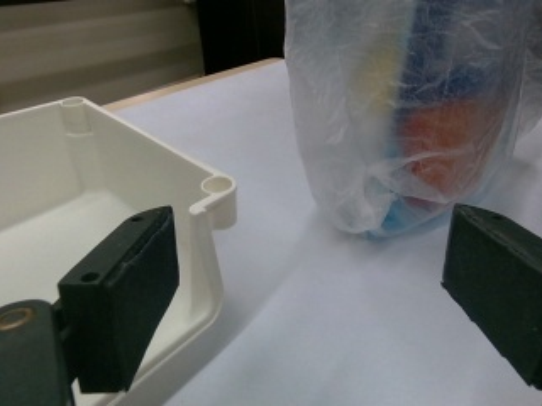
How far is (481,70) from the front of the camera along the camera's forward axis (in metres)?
0.174

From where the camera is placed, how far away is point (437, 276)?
0.253 meters

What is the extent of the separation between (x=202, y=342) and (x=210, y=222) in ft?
0.248

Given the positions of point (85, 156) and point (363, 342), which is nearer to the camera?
point (363, 342)

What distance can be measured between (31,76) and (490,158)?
1.578 meters

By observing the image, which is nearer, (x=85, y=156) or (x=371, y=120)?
(x=371, y=120)

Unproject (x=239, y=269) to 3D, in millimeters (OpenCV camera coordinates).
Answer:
(-22, 47, 258)

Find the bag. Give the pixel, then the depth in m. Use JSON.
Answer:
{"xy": [415, 102], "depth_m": 0.187}

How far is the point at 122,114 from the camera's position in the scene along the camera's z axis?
47.0 centimetres

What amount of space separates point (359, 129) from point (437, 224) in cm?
13.9

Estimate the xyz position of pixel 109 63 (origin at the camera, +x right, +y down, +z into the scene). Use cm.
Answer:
(-69.1, -59.7, 157.4)

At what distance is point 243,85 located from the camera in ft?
1.837

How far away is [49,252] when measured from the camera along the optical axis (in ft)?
0.886

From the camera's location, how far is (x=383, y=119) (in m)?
0.196

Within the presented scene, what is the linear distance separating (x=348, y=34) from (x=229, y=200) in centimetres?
10.2

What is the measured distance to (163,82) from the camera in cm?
182.2

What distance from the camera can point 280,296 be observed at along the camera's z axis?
0.786ft

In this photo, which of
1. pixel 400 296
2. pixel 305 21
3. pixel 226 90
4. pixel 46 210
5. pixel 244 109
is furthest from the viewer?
pixel 226 90
